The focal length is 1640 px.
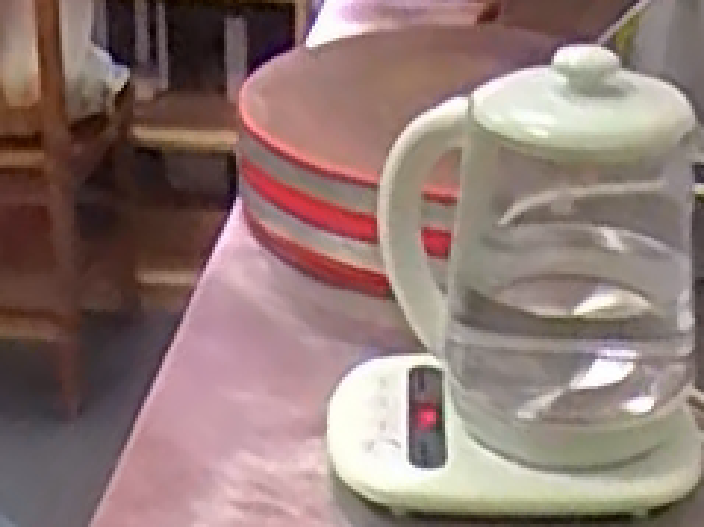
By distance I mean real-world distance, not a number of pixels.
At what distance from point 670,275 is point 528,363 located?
4.25 inches

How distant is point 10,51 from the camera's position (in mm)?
2525

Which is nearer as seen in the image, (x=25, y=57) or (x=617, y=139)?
(x=617, y=139)

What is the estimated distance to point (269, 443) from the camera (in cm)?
100.2

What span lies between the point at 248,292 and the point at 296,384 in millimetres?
240

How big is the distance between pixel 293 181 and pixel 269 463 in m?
0.32

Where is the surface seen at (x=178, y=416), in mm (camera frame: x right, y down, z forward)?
(-108, 95, 1034)

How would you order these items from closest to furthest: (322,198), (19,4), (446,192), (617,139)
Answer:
(617,139), (446,192), (322,198), (19,4)

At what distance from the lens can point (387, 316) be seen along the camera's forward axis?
1184 mm

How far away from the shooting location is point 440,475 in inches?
36.66

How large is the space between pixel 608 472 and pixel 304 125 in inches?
17.94

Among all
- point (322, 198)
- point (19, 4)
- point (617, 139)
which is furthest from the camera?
point (19, 4)

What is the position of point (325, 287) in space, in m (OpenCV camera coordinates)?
(-0.020, 0.018, 1.241)

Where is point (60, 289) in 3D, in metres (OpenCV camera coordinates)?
(-0.500, 0.045, 2.880)

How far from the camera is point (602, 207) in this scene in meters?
0.99

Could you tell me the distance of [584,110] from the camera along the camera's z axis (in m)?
0.90

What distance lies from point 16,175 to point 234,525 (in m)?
1.88

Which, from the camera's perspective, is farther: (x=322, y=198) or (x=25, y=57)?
(x=25, y=57)

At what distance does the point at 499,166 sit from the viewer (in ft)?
3.41

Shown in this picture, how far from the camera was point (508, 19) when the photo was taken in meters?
1.65

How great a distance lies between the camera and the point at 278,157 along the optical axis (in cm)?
129.0

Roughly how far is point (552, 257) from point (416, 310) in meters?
0.10

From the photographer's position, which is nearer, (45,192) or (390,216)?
(390,216)
